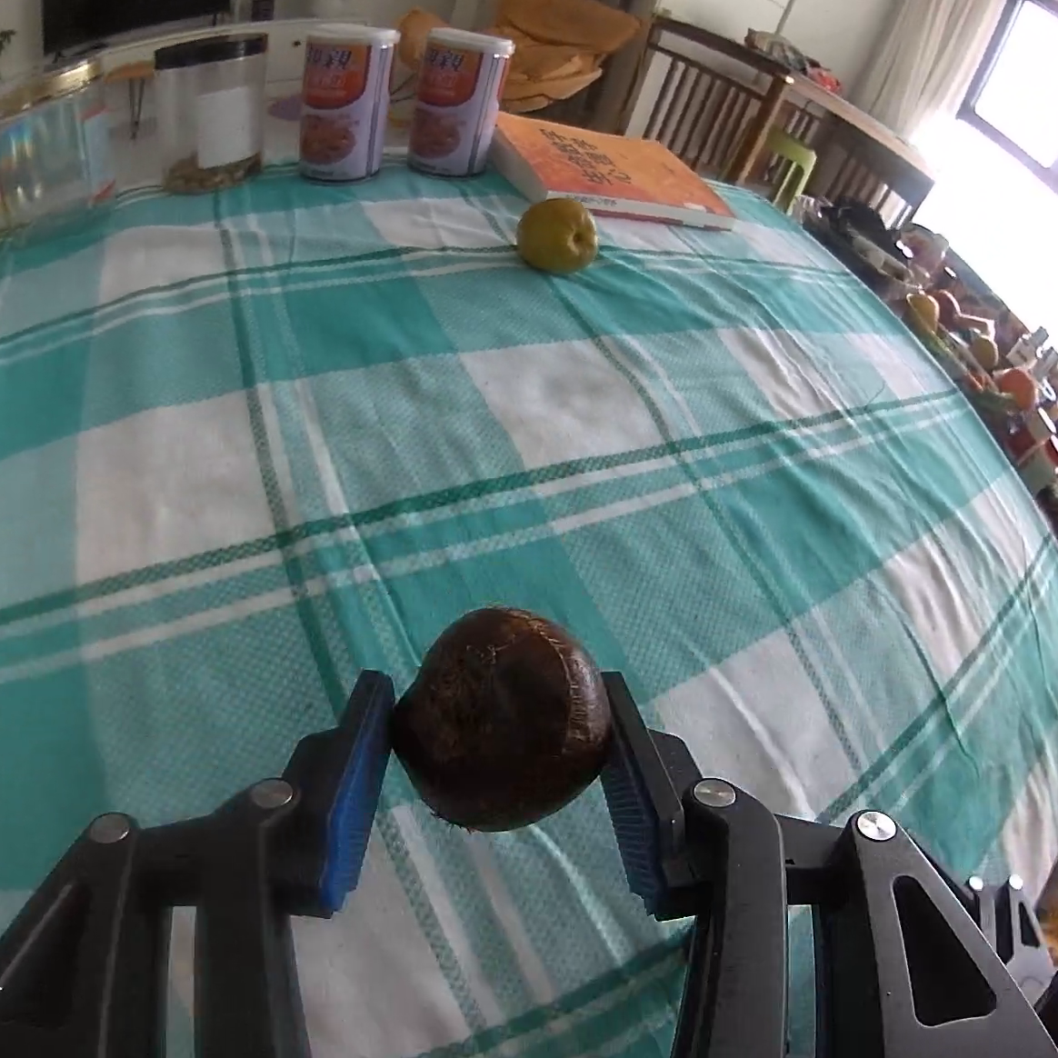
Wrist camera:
Prompt: Consider two claims. First: the yellow-green round fruit located at (x=557, y=237) is farther from the lens than the dark brown wrinkled fruit located at (x=502, y=725). Second: the dark brown wrinkled fruit located at (x=502, y=725) is farther from the lens than the yellow-green round fruit located at (x=557, y=237). Which one is wrong, the first claim or the second claim?
[A] the first claim [B] the second claim
Response: [B]

Prompt: If you slide a card upward over the picture from the bottom, which of the dark brown wrinkled fruit located at (x=502, y=725) or the orange book disappears sooner?
[A] the dark brown wrinkled fruit [B] the orange book
Response: [A]

Prompt: Should a rope on the plastic container located at (x=350, y=77) be pulled rightwards to centre it in the frame?
[A] no [B] yes
Response: [B]

Prompt: Consider two claims. First: the dark brown wrinkled fruit located at (x=502, y=725) is farther from the lens than the orange book. Second: the orange book is farther from the lens than the dark brown wrinkled fruit located at (x=502, y=725). Which one is wrong, the second claim or the first claim?
[A] the first claim [B] the second claim
Response: [A]

